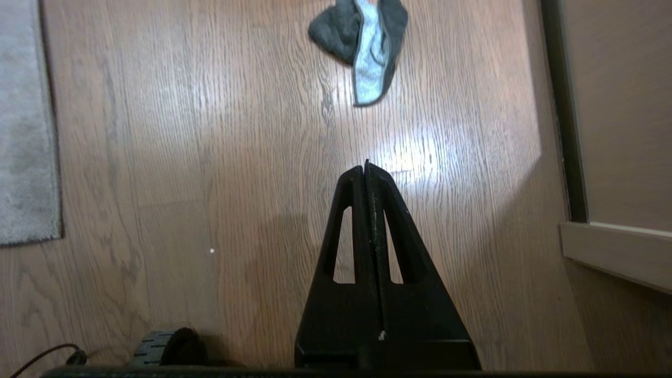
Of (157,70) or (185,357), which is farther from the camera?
(157,70)

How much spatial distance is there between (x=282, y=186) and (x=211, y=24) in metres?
0.322

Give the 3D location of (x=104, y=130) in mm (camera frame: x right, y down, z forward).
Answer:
(-428, -101, 628)

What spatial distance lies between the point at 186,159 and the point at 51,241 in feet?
0.992

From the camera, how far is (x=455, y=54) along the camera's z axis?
1.954 ft

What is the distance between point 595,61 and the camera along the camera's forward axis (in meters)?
0.480

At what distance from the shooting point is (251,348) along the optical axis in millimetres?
601

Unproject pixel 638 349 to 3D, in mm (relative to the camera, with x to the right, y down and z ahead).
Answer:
(501, 272, 550)

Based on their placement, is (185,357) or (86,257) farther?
(86,257)

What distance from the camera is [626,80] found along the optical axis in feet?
1.413

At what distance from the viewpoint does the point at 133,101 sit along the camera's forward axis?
625 millimetres

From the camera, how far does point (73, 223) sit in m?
0.628

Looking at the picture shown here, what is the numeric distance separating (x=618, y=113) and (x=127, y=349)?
0.874m

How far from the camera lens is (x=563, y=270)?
56.2cm

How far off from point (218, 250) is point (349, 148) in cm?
29.7

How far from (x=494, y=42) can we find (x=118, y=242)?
769 mm

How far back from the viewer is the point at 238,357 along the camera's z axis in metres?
0.603

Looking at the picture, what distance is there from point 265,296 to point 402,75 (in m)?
0.461

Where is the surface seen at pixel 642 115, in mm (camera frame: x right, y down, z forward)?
(381, -86, 415)

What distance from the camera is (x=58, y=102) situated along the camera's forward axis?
0.634 m
